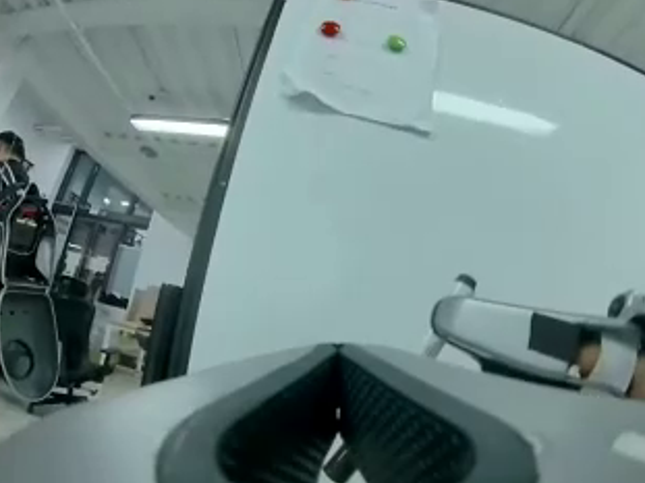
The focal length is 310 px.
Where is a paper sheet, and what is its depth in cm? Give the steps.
Location: (363, 61)
Edge pixels: (299, 39), (435, 72)
Span in pixels = √((435 - 299)² + (72 - 39)²) = 140 px
Actual span ≈ 19.6 cm
Distance from the camera = focal length × actual span / span in pixels = 310 × 19.6 / 140 = 43.4 cm
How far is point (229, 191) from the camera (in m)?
0.320
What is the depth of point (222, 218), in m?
0.309
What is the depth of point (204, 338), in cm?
26.4
